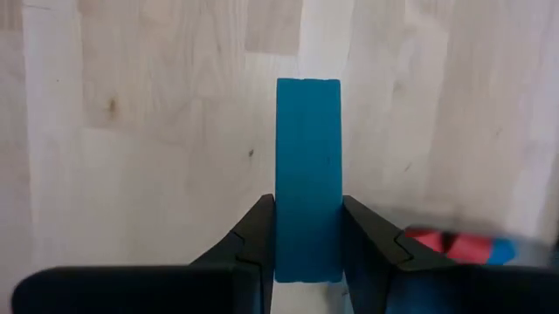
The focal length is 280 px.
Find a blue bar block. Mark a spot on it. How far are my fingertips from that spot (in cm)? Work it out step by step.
Where the fingertips would meet: at (309, 207), depth ≈ 10.9 cm
Blue bar block: at (309, 101), depth ≈ 10.4 cm
Ahead = object depth − fingertip depth = 10.4 − 10.9 = -0.5 cm
Right of the fingertips ≈ 0.0 cm
Down from the fingertips ≈ -4.0 cm
Straight-line distance = √(ahead² + right² + down²) = √((-0.5)² + 0.0² + (-4.0)²) = 4.0 cm
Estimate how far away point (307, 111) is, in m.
0.103
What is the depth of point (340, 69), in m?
0.260
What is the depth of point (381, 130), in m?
0.271
